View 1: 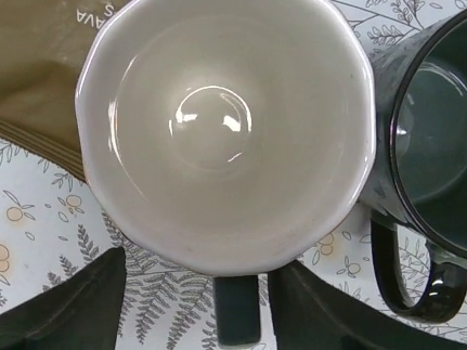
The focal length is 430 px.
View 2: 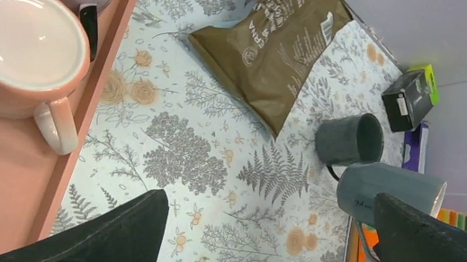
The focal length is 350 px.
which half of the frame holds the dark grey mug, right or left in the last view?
Right
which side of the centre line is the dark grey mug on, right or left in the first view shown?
Right
